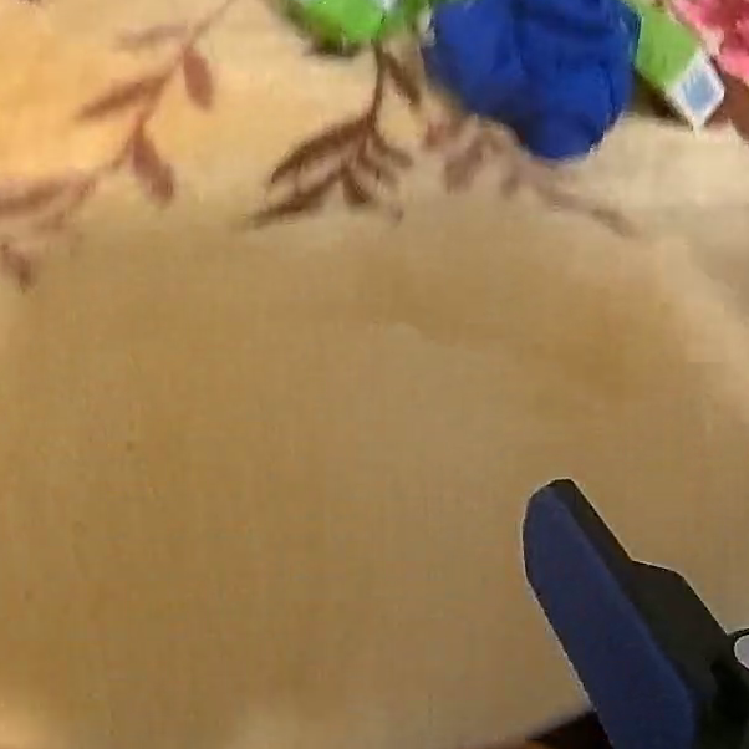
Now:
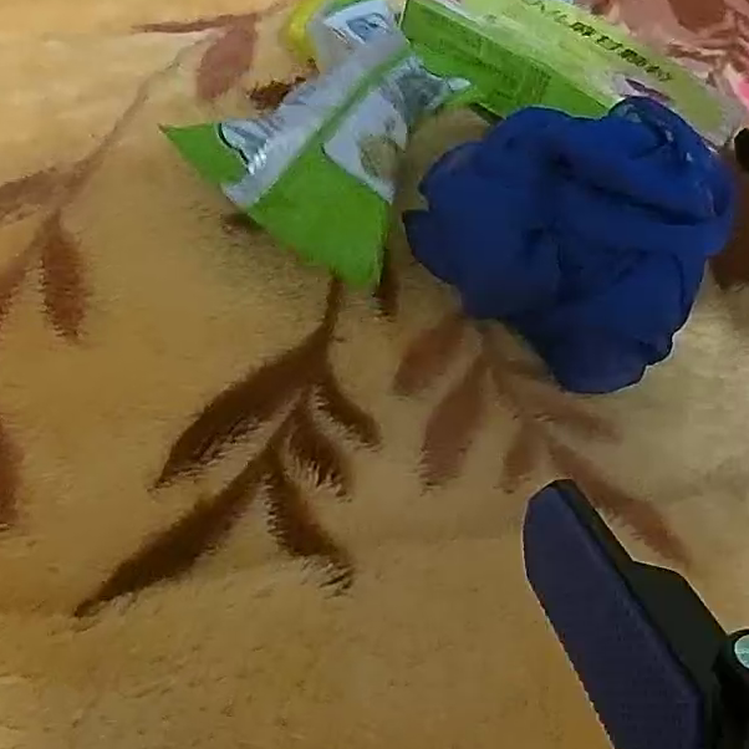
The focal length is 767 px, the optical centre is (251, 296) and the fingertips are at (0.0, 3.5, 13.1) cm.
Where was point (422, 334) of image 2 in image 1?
[439, 119]
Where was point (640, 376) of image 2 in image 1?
[593, 148]
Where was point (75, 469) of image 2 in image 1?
[211, 174]
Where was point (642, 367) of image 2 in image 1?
[593, 139]
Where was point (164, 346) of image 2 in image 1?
[269, 114]
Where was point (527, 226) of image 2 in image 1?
[502, 46]
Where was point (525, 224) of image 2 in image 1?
[500, 44]
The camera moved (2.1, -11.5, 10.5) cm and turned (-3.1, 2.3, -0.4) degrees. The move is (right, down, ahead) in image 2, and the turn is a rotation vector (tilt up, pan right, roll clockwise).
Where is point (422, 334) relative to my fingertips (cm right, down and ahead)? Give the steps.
Same point in image 1: (439, 119)
Lens distortion: small
Without the rotation = (439, 119) rotated by (3.1, -2.3, 0.4) degrees = (410, 78)
Disparity in y = 78 - 334 = -256 px
Pixels from centre = 78 - 296 = -218 px
Depth = (focal length * move down - pixels from centre * move ahead) / disparity = (767 * (-11.5) - (-218) * 10.5) / (-256) = (-8820.5 - (-2289)) / (-256) = -6531.5 / (-256) = 25.5 cm
Right of the camera = (x - centre x) * depth / focal length = (422 - 251) * 25.5 / 767 = 5.7 cm
Down from the camera = (y - centre y) * depth / focal length = (334 - 296) * 25.5 / 767 = 1.3 cm
Offset = (right, down, depth) - fingertips = (5.7, 1.3, 25.5) - (0.0, 3.5, 13.1) = (5.7, -2.2, 12.4) cm
Would the fingertips close on that exact spot? no
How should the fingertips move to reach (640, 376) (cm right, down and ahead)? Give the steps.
Same point in image 1: (593, 148)
Lens distortion: too large to triangulate
Depth by eye: about 23.2 cm
Right of the camera: about 13.0 cm
Down from the camera: about 2.7 cm
Offset = (right, down, depth) - fingertips = (13.0, 2.7, 23.2) - (0.0, 3.5, 13.1) = (13.0, -0.8, 10.1) cm
Would the fingertips close on that exact spot? no
